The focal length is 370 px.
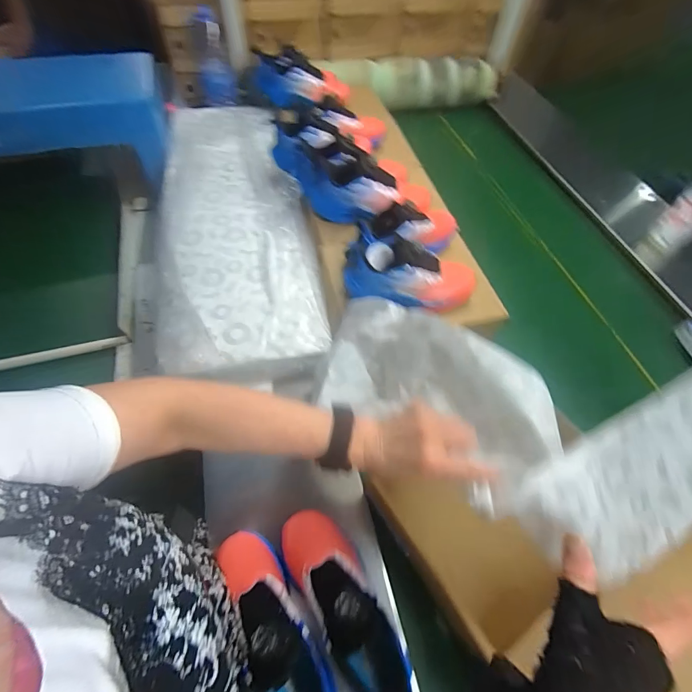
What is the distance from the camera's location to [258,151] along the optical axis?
0.954 meters

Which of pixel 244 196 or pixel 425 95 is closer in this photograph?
pixel 244 196

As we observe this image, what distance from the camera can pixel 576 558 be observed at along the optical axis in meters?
0.258

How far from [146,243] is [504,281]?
101.2 centimetres

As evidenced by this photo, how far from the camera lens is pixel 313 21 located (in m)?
1.115

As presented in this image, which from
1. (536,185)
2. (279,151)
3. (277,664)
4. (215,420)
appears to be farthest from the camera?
(536,185)

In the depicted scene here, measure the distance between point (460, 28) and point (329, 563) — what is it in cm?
159.4

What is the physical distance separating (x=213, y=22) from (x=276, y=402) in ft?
3.934

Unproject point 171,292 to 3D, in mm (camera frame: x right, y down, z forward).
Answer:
(-328, -100, 688)

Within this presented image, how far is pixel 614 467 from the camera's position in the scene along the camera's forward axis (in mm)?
373

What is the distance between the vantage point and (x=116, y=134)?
85.0 cm

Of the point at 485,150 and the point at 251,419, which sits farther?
the point at 485,150

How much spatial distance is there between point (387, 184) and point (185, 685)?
764 millimetres

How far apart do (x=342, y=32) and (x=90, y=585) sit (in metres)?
1.461

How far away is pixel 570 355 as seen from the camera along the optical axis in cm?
106.2

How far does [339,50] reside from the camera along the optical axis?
1191 millimetres

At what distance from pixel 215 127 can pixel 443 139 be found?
0.683 metres

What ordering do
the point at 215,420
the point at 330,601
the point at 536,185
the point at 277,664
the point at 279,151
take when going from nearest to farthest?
the point at 215,420 → the point at 277,664 → the point at 330,601 → the point at 279,151 → the point at 536,185

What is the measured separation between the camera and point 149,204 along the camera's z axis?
98.0 cm

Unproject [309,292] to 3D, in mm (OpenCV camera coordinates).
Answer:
(-71, -104, 705)

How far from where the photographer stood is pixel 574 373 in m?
1.053

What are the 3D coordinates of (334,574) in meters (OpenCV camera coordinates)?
(-0.014, 0.278, 0.447)

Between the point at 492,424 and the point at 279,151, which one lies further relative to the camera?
the point at 279,151
